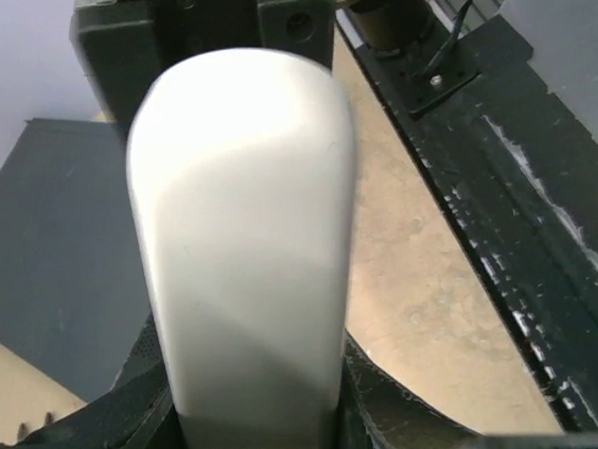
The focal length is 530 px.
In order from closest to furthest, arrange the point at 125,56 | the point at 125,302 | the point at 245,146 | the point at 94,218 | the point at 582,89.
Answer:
1. the point at 245,146
2. the point at 125,56
3. the point at 582,89
4. the point at 125,302
5. the point at 94,218

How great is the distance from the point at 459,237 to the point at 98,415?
1.160 feet

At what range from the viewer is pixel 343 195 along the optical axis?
0.219ft

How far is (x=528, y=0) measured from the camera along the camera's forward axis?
46.2 centimetres

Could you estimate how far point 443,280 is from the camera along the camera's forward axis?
0.39 metres

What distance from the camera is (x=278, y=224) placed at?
67 mm

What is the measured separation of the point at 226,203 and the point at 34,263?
2.017 feet

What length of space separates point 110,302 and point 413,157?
1.036 feet

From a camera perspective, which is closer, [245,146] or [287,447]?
[245,146]

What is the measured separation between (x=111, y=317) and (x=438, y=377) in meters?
0.30

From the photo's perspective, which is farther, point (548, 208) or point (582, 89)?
point (582, 89)

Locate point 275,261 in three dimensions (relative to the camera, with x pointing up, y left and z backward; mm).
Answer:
(-5, 3, -70)

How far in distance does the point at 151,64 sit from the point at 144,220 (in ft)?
0.30

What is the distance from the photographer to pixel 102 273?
1.741ft

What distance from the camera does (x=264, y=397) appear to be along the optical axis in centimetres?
8.6

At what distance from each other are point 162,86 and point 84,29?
85 millimetres

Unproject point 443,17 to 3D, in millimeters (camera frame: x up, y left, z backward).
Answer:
(195, -136, -503)

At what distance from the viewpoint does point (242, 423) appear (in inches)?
3.52

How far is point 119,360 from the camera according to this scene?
46.2cm

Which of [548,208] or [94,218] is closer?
[548,208]

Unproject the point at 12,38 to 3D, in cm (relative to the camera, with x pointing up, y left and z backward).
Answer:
(24.6, 38.0, -70.0)

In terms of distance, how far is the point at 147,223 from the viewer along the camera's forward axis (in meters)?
0.07

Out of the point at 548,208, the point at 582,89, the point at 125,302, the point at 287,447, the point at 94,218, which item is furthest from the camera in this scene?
the point at 94,218
